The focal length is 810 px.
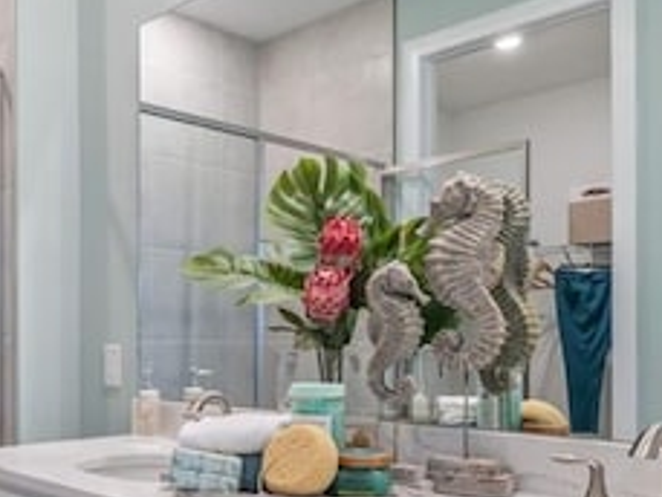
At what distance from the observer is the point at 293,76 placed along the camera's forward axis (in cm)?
173

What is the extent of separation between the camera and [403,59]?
1544 millimetres

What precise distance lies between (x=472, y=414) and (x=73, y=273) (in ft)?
4.02

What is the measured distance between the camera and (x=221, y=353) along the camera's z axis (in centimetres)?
179

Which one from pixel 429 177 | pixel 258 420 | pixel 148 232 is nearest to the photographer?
pixel 258 420

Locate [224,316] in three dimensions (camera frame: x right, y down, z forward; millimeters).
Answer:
(-249, 157, 1798)

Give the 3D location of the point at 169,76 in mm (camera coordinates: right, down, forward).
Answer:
(-395, -400, 1939)

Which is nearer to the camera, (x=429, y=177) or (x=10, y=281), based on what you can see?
(x=429, y=177)

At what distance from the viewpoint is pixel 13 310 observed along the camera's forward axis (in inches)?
79.1

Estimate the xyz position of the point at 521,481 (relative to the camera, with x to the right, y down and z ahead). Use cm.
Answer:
(29, 37, 128)

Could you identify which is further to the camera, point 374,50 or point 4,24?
point 4,24

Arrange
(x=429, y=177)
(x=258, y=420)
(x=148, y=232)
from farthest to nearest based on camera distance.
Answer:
(x=148, y=232) > (x=429, y=177) > (x=258, y=420)

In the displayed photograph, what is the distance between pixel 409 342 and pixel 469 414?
155mm

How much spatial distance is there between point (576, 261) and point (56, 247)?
4.48 feet

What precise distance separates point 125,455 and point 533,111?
987 millimetres

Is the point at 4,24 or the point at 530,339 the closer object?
the point at 530,339

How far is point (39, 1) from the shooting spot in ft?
7.08

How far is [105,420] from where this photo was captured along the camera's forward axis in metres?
2.02

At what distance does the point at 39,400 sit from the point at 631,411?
145cm

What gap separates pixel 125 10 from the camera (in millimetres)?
2078

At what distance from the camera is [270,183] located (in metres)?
1.72

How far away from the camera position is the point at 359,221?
1.51 m

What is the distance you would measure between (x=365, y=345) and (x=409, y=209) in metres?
0.26
